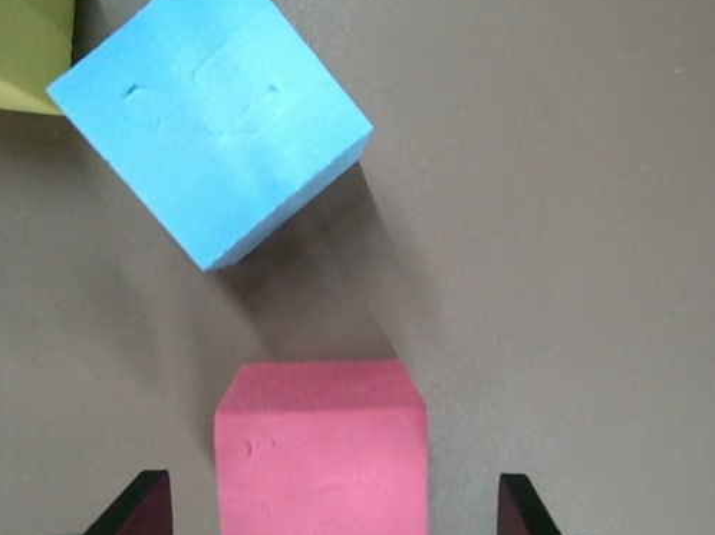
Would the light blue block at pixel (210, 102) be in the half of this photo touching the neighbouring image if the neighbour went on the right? no
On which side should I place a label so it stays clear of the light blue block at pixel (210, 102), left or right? right
